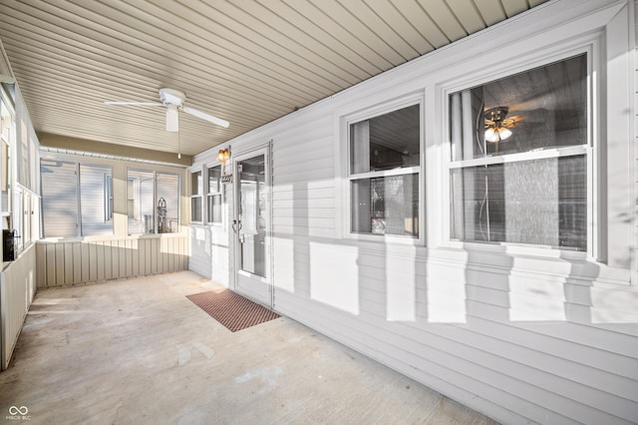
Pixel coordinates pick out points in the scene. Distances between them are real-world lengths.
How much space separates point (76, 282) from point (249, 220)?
375 cm

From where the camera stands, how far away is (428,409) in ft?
6.46

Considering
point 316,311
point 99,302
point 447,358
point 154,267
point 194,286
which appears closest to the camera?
point 447,358

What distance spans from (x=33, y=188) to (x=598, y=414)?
21.8 ft

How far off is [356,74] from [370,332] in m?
2.49

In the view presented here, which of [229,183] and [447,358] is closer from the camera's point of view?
[447,358]

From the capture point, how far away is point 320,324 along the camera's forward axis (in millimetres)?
3166

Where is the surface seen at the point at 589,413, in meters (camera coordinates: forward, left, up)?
(1.57, -1.56, -1.16)

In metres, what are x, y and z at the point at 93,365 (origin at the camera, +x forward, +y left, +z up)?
(2.52, 2.09, -1.42)

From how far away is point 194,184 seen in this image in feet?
20.9

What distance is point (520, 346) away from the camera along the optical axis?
179 centimetres

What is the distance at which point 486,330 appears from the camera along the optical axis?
1.94 m

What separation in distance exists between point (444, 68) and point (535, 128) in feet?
2.69

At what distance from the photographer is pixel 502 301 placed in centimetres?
188

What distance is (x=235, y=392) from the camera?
2.15 meters

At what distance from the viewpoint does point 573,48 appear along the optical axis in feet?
5.41

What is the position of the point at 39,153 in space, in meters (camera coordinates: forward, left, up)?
(4.77, 4.90, 1.04)

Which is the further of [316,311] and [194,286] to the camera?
[194,286]

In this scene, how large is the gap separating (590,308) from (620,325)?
13 cm

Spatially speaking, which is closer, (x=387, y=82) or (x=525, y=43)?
(x=525, y=43)

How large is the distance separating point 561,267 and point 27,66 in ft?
14.5

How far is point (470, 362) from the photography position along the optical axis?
2.01 metres

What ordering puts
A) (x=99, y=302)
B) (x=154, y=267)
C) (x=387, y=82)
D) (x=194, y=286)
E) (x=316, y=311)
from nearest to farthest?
(x=387, y=82) < (x=316, y=311) < (x=99, y=302) < (x=194, y=286) < (x=154, y=267)
